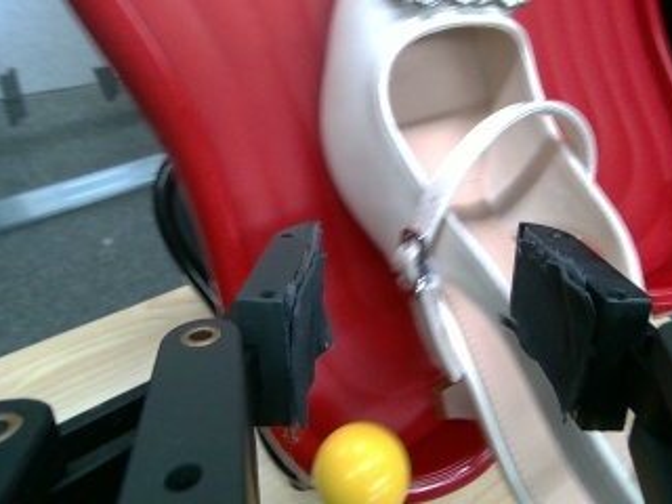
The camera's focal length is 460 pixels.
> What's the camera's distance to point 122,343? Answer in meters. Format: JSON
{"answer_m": 0.494}
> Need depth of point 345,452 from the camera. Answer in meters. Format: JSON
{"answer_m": 0.144}
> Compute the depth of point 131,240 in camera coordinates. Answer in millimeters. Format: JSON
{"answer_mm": 1242}
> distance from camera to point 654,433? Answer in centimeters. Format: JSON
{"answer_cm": 6.5}
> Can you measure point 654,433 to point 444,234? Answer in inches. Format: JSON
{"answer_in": 2.8}
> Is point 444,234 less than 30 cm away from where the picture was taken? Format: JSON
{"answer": true}
